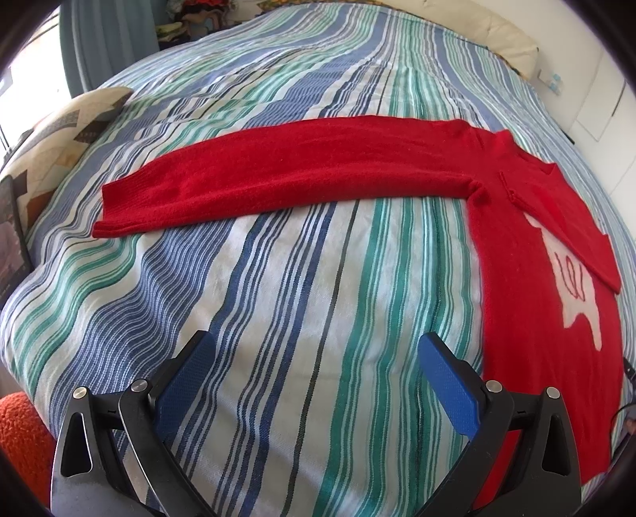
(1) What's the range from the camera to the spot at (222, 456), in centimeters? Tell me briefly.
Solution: From the viewpoint of this photo, the spot at (222, 456) is 7.6 centimeters away.
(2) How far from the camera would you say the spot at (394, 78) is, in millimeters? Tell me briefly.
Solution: The camera sees the spot at (394, 78) at a depth of 353 millimeters.
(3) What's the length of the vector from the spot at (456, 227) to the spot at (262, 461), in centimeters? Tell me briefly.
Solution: Going straight from the spot at (456, 227) to the spot at (262, 461) covers 19.4 centimeters.
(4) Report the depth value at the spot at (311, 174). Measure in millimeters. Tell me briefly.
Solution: The distance from the camera to the spot at (311, 174) is 163 millimeters.
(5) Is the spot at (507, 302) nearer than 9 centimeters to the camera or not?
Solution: no
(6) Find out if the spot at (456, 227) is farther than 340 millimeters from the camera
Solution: no
